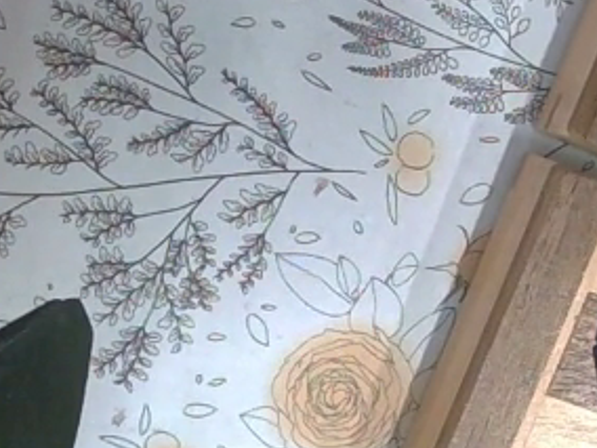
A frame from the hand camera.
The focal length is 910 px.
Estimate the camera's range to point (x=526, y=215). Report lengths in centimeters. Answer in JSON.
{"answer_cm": 23.0}
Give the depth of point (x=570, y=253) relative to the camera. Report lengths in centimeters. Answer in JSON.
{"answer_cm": 22.7}
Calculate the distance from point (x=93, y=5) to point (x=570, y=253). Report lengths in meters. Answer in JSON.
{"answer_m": 0.137}
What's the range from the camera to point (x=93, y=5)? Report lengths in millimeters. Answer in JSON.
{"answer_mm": 232}
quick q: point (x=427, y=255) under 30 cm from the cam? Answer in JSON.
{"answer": true}
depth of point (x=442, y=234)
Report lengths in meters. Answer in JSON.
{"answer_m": 0.250}
